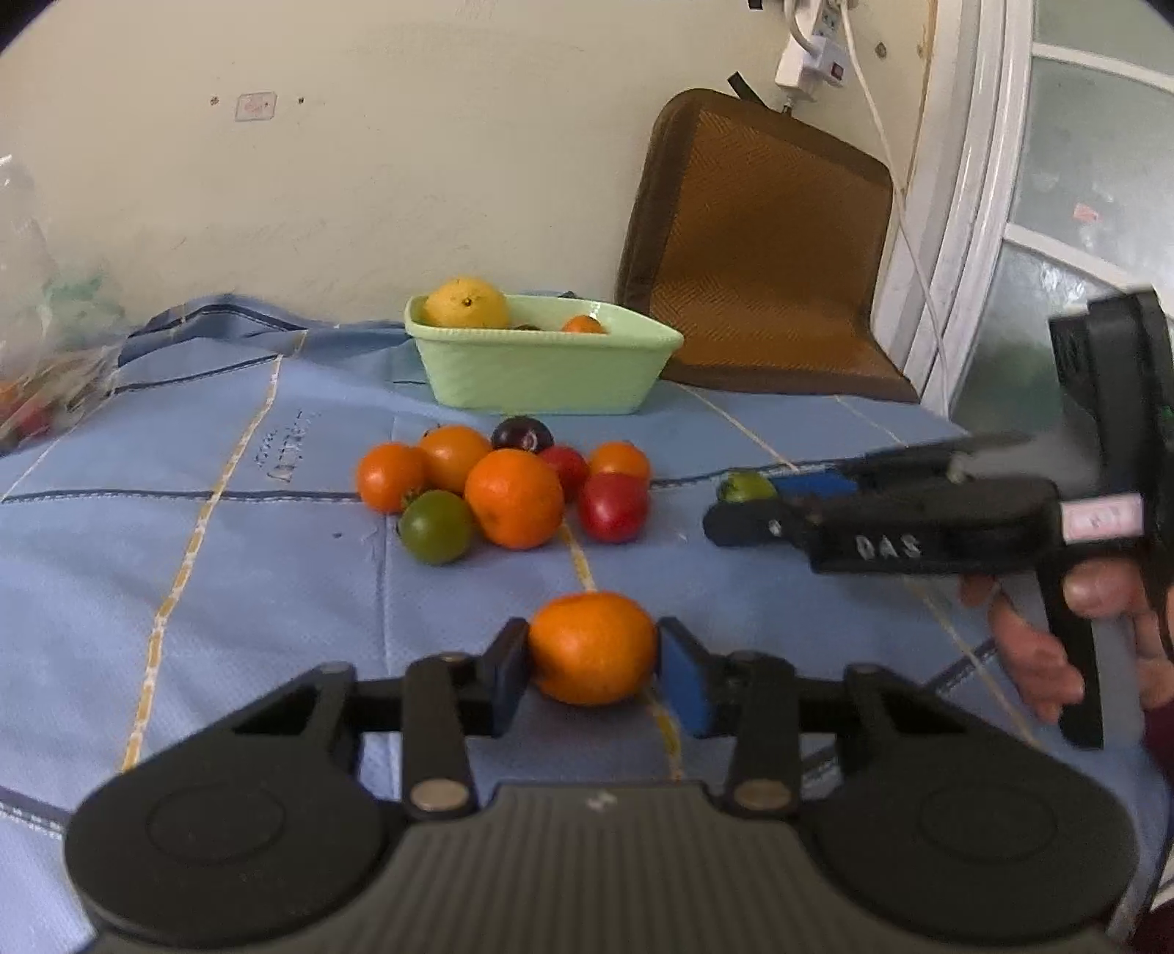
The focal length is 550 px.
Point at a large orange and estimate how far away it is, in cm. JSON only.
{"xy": [454, 448], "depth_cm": 22.8}
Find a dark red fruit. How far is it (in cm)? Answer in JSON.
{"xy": [613, 501], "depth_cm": 21.3}
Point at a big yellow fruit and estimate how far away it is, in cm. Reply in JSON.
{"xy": [462, 303], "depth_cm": 36.1}
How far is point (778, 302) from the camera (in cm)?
56.1
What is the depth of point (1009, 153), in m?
0.415
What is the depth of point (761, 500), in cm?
20.6
